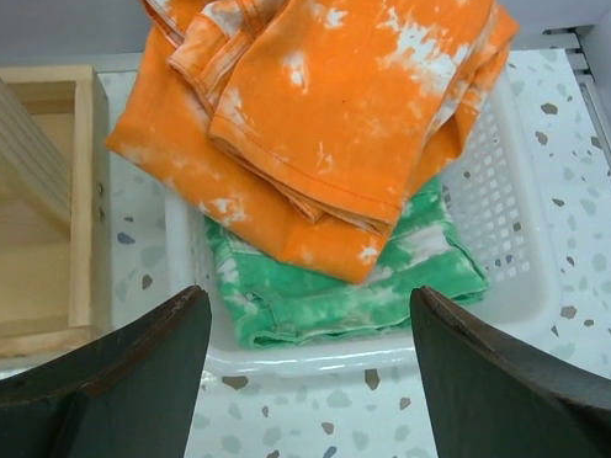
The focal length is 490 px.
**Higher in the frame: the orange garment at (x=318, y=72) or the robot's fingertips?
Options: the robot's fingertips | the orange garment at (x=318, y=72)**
the orange garment at (x=318, y=72)

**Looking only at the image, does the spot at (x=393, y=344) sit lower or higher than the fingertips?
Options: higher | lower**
lower

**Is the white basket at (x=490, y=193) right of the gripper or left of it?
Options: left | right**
right

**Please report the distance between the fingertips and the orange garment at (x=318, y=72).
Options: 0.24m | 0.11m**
0.24m

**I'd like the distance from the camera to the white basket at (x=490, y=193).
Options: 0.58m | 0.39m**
0.39m

